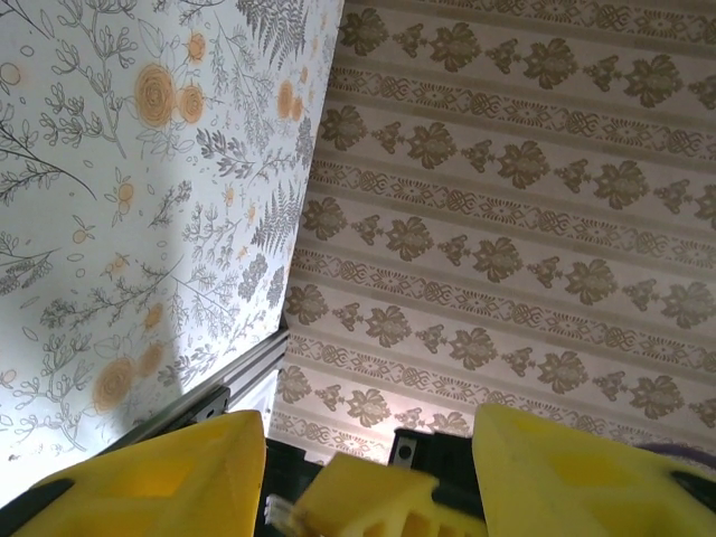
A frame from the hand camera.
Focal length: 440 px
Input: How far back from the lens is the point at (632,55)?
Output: 58.2 cm
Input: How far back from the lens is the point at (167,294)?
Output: 35.1 cm
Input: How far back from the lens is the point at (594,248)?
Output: 62.1 cm
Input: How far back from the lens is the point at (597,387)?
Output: 64.3 cm
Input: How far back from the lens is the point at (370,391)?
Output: 70.6 cm
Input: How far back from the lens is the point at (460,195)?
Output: 64.4 cm
